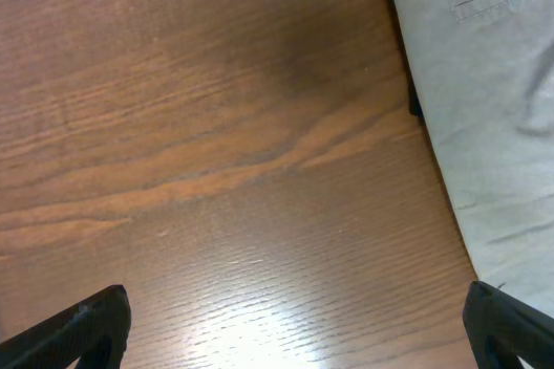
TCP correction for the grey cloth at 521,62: Right 0.153 m, up 0.054 m
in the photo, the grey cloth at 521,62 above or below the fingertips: Above
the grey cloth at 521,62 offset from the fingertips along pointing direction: 0.171 m
